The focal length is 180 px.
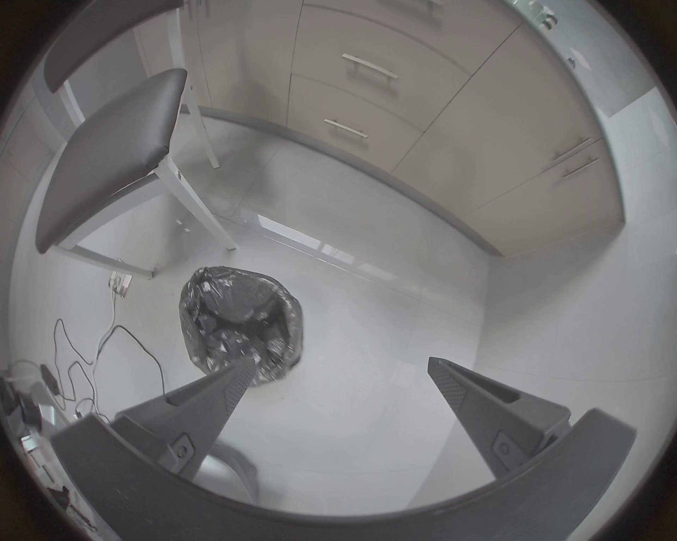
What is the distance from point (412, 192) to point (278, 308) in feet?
2.498

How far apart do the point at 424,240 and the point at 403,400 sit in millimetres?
700

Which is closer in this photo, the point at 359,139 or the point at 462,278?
the point at 359,139

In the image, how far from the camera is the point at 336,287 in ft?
2.099

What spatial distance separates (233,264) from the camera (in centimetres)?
56.2

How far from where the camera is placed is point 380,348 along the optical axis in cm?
63.9

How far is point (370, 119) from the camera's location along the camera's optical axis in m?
0.473

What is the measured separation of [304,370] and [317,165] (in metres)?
0.801

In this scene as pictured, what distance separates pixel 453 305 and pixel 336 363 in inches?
23.46

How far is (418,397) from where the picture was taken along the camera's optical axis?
2.105ft

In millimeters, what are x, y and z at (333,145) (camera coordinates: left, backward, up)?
(19, -682, 527)

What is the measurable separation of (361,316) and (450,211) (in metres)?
0.596

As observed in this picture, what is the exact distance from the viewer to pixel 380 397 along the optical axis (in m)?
0.604

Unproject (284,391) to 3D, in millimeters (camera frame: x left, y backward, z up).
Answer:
(179, -522, -397)

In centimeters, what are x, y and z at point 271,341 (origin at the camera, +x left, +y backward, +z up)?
(13.7, -34.8, -14.4)

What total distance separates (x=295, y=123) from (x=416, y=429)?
1.361m

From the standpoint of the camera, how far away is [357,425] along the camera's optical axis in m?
0.558

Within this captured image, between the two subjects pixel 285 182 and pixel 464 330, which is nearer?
pixel 285 182

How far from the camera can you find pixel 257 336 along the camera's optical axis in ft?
1.184

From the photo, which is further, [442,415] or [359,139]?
[442,415]

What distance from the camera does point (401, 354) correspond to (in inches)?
25.83
